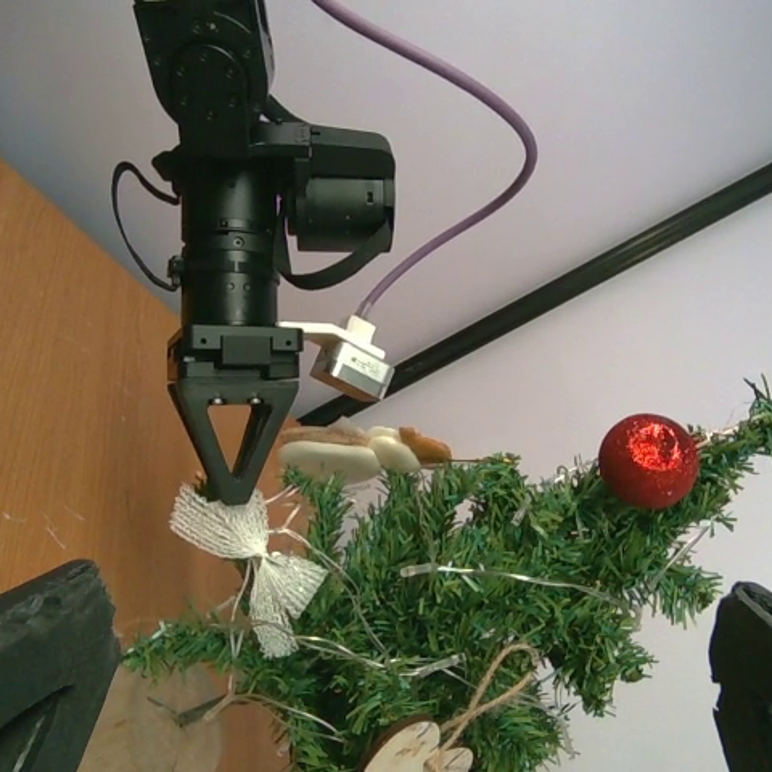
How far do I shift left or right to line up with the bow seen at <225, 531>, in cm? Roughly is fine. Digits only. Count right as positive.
-11

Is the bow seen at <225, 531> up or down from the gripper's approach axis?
down

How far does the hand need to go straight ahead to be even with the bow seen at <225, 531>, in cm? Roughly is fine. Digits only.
21

